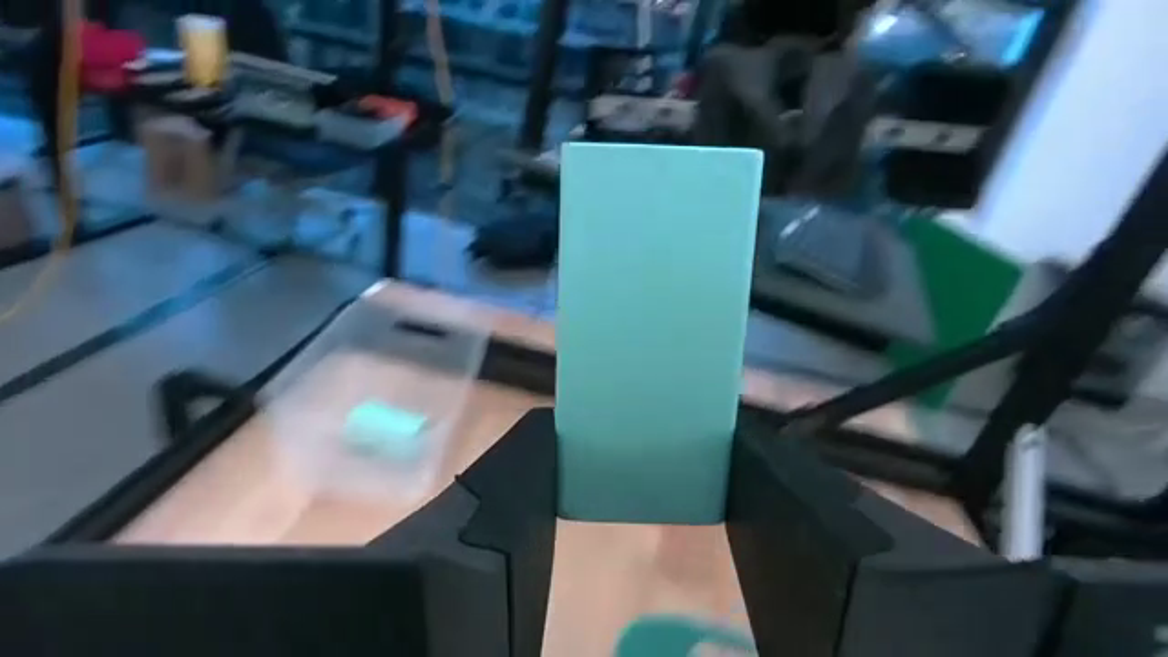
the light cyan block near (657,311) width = 3cm
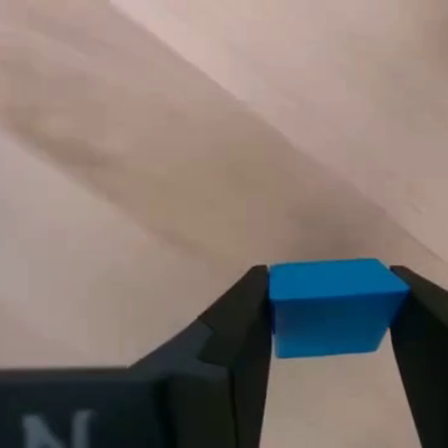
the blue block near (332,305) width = 3cm
